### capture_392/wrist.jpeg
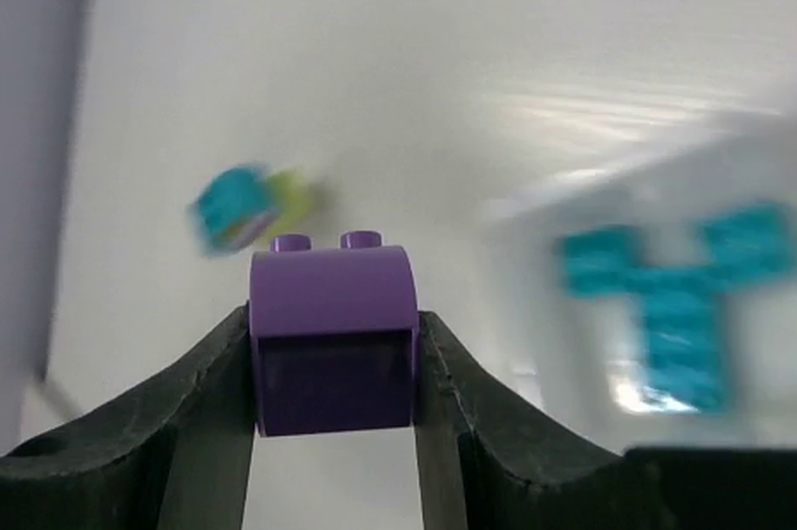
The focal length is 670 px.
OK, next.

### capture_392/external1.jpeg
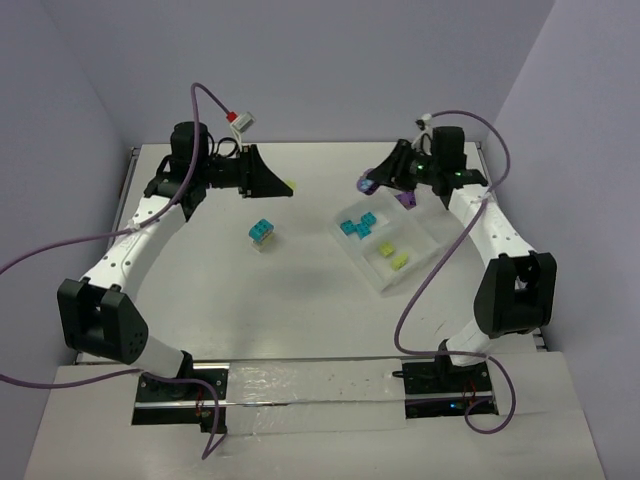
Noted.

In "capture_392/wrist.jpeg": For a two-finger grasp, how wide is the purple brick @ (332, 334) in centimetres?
roughly 3.2cm
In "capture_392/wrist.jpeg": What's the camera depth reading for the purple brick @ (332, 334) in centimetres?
roughly 12.8cm
